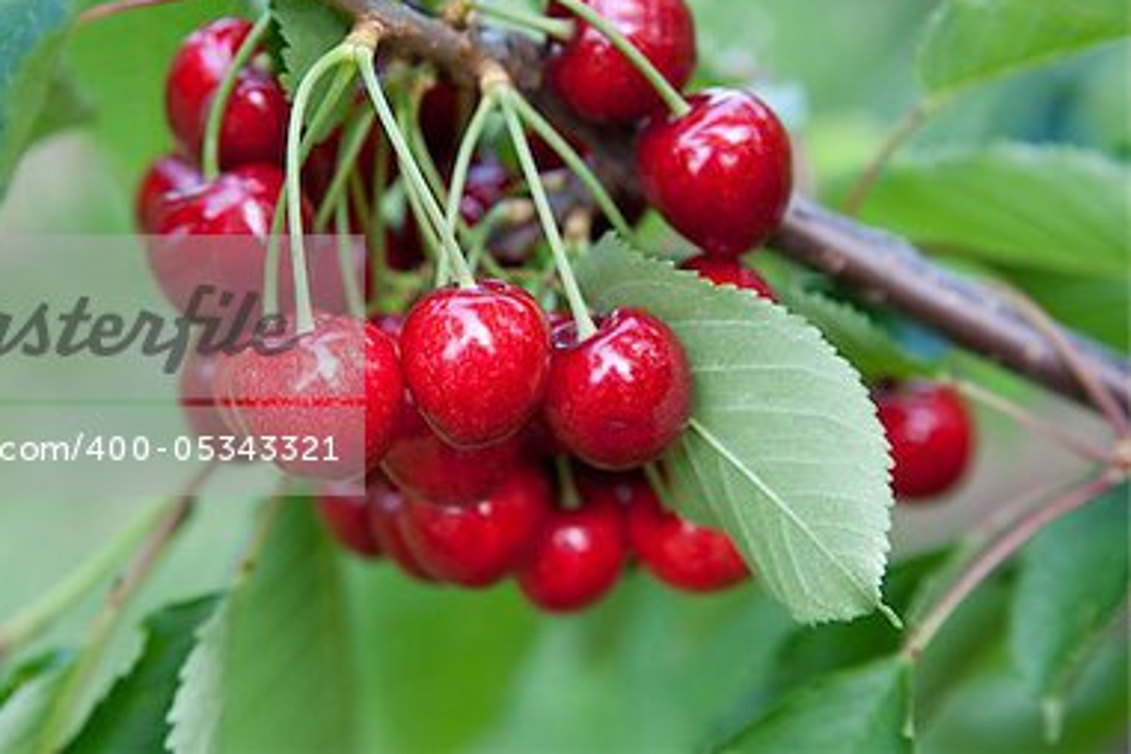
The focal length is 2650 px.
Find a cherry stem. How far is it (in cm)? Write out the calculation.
Location: (295, 182)
Opposite edges: (298, 333), (328, 51)
Apparent size = sqrt((328 - 298)^2 + (333 - 51)^2) = 284 px
Physical size ≈ 3.5 cm
Distance = focal length * physical size / apparent size = 2650 * 3.5 / 284 = 32.7 cm
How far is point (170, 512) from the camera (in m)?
0.416
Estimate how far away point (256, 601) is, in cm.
41.5
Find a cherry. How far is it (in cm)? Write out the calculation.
Location: (319, 393)
Opposite edges: (218, 381), (402, 405)
Apparent size = sqrt((402 - 218)^2 + (405 - 381)^2) = 186 px
Physical size ≈ 2.3 cm
Distance = focal length * physical size / apparent size = 2650 * 2.3 / 186 = 32.8 cm
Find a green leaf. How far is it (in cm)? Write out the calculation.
Location: (770, 434)
Opposite edges: (612, 238), (874, 607)
Apparent size = sqrt((874 - 612)^2 + (607 - 238)^2) = 453 px
Physical size ≈ 5.6 cm
Distance = focal length * physical size / apparent size = 2650 * 5.6 / 453 = 32.8 cm
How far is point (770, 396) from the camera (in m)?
0.330
